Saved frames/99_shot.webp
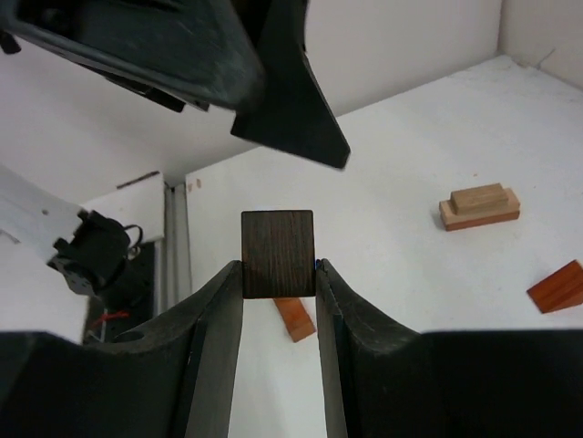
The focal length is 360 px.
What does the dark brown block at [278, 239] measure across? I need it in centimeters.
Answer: 3.0cm
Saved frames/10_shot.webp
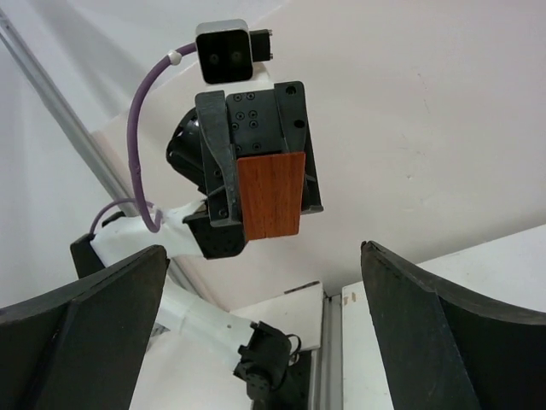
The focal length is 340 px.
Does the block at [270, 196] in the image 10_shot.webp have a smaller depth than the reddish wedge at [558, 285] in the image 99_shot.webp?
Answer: yes
